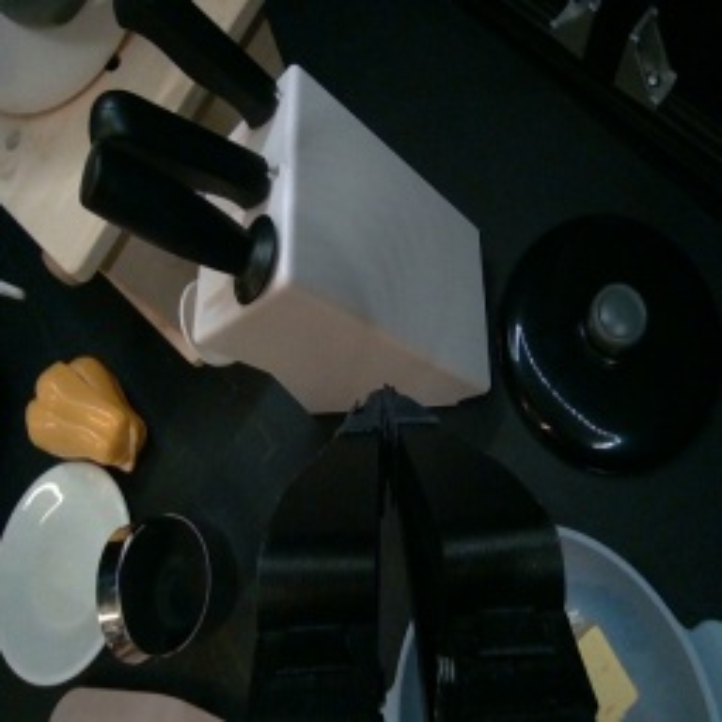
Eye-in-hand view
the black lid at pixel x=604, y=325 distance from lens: 21 cm.
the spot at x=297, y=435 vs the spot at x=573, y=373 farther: The spot at x=297, y=435.
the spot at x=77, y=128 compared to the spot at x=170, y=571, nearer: The spot at x=77, y=128.
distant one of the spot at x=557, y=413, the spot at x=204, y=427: The spot at x=204, y=427.
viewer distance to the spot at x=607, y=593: 19 cm.
